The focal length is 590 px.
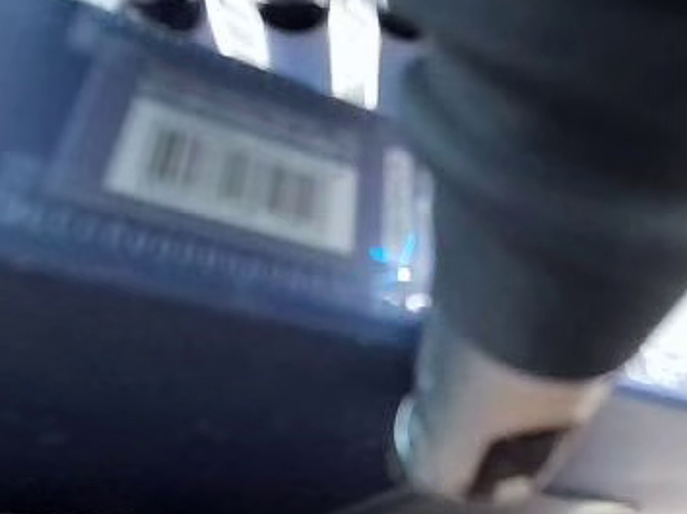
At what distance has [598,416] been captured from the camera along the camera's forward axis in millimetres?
110

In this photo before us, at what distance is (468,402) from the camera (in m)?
0.08

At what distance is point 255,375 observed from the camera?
93mm

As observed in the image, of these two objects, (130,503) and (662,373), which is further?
(130,503)

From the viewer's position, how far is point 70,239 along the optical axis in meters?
0.08

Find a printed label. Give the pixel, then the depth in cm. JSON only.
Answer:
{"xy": [228, 179], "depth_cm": 8.4}

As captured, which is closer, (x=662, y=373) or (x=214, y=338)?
(x=214, y=338)

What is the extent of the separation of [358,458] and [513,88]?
0.297 ft

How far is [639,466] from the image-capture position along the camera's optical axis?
0.13 m

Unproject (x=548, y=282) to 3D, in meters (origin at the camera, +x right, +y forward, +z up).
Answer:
(0.022, 0.062, -0.003)

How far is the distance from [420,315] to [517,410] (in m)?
0.02

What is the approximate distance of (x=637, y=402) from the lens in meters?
0.10

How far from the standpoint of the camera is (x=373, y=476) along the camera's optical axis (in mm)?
129

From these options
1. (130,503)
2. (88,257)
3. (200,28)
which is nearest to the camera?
(88,257)

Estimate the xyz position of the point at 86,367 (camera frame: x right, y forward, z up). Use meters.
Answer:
(-0.039, 0.093, -0.017)

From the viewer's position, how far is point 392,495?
0.465 feet
